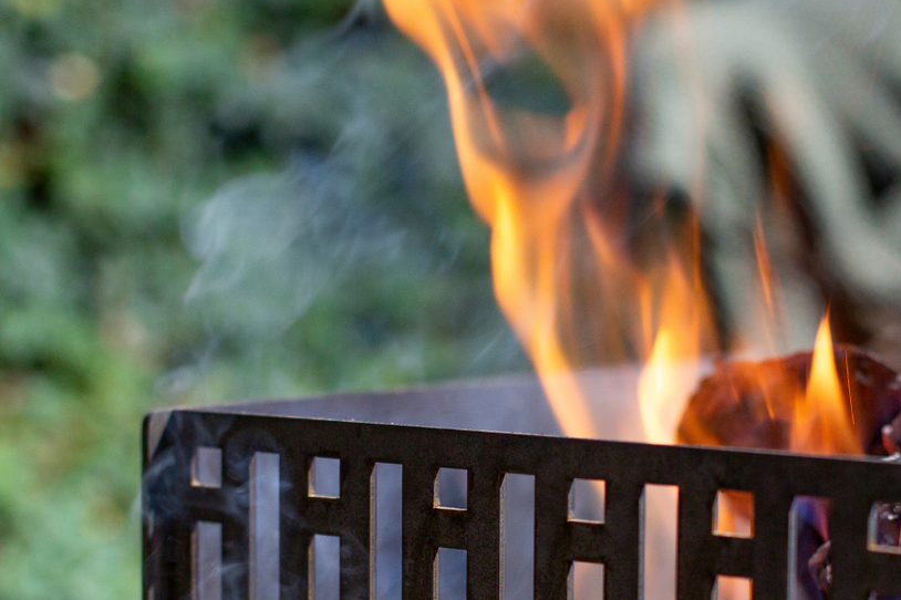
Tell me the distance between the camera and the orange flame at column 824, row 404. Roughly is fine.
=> 75 cm
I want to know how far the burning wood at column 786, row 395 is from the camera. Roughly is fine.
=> 80 cm
